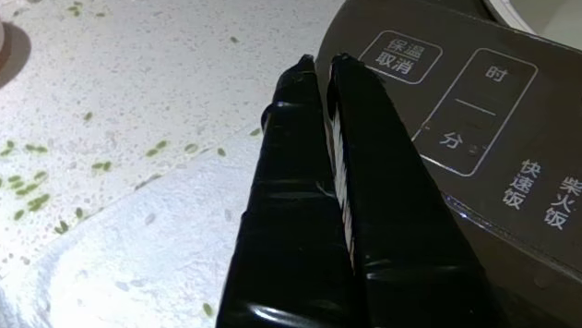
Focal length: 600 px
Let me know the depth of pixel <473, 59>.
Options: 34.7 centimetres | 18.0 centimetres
18.0 centimetres
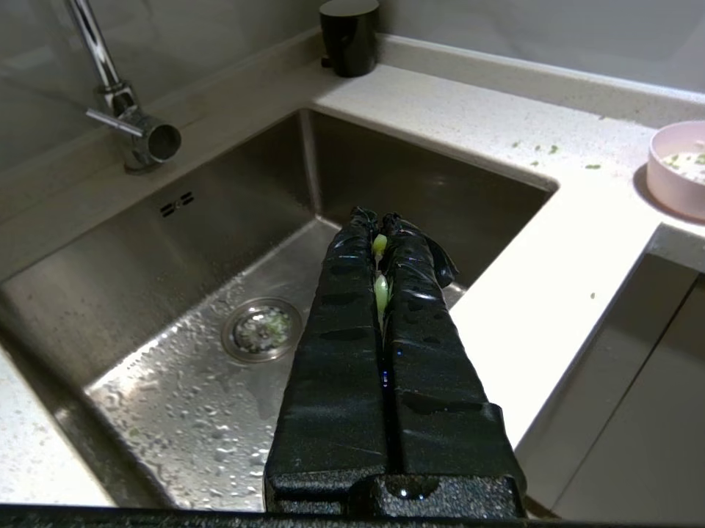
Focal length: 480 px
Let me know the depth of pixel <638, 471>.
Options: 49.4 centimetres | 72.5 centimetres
72.5 centimetres
